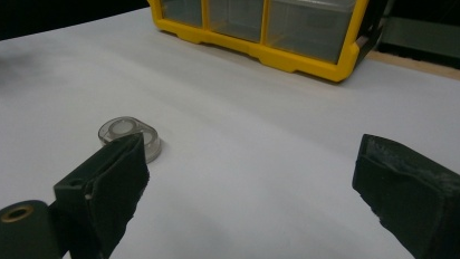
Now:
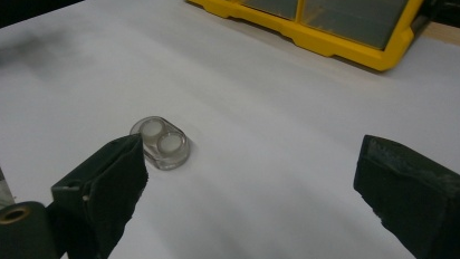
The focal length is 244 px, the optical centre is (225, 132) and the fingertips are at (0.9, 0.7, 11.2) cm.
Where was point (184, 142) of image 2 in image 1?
[156, 139]
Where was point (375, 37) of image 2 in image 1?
[329, 55]
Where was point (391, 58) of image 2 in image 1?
[344, 69]
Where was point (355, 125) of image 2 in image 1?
[321, 126]
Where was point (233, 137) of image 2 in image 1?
[206, 136]
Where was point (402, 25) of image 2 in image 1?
[348, 40]
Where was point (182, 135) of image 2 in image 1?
[154, 133]
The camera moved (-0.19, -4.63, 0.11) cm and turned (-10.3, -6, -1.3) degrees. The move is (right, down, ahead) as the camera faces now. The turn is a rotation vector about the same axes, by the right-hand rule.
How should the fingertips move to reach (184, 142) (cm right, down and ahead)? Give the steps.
Match in image 1: (156, 139)
Lens distortion: small
With the camera's turn undone = (156, 139) rotated by (10.3, 6, 1.3) degrees = (183, 94)
Disparity in y = 94 - 142 = -48 px
Pixels from centre = 94 - 132 = -38 px
Depth = (focal length * move down - pixels from centre * move ahead) / disparity = (244 * (-4.63) - (-38) * 0.11) / (-48) = (-1129.72 - (-4.18)) / (-48) = -1125.54 / (-48) = 23.4 cm
Right of the camera = (x - centre x) * depth / focal length = (184 - 225) * 23.4 / 244 = -3.9 cm
Down from the camera = (y - centre y) * depth / focal length = (142 - 132) * 23.4 / 244 = 1.0 cm
Offset = (right, down, depth) - fingertips = (-3.9, 1.0, 23.4) - (0.9, 0.7, 11.2) = (-4.8, 0.3, 12.2) cm
Would the fingertips close on that exact spot? no
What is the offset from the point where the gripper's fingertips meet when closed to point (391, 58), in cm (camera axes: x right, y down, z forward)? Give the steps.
Match in image 1: (344, 69)
Lens distortion: small
With the camera's turn undone = (344, 69) rotated by (10.3, 6, 1.3) degrees = (389, 17)
Disparity in y = 17 - 58 = -41 px
Pixels from centre = 17 - 132 = -115 px
Depth = (focal length * move down - pixels from centre * move ahead) / disparity = (244 * (-4.63) - (-115) * 0.11) / (-41) = (-1129.72 - (-12.65)) / (-41) = -1117.07 / (-41) = 27.2 cm
Right of the camera: about 18.7 cm
Down from the camera: about -8.4 cm
Offset = (right, down, depth) - fingertips = (18.7, -8.4, 27.2) - (0.9, 0.7, 11.2) = (17.8, -9.1, 16.0) cm
Would the fingertips close on that exact spot? no
